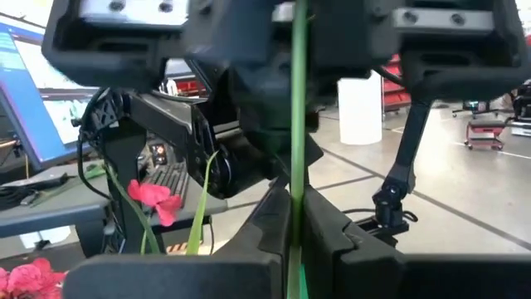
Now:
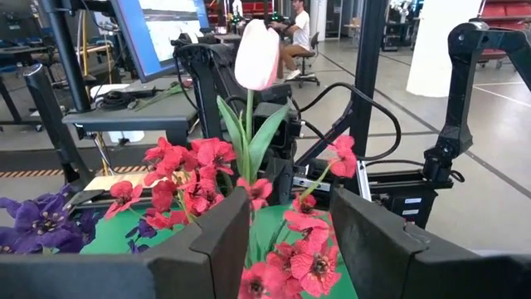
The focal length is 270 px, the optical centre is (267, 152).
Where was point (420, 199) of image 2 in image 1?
hidden
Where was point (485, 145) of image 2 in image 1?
[420, 180]
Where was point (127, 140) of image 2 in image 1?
[47, 242]
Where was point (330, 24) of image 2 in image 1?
hidden
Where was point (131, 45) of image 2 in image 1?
[20, 129]
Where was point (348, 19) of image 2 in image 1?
hidden
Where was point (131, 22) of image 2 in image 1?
[20, 104]
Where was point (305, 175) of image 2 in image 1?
hidden
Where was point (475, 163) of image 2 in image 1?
[416, 197]
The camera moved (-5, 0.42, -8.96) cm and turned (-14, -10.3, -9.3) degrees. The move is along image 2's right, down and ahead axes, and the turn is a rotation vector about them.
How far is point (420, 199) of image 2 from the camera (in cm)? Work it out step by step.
Match in image 1: hidden, so can't triangulate
Estimated depth ≈ 72.9 cm
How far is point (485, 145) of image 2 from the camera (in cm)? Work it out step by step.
Match in image 1: (420, 180)
Lens distortion: small
Without the rotation = (420, 180) rotated by (14, 10.3, 9.3) degrees = (489, 145)
Disparity in x = 489 - 485 = 4 px, too small to triangulate
Estimated depth ≈ 279.2 cm
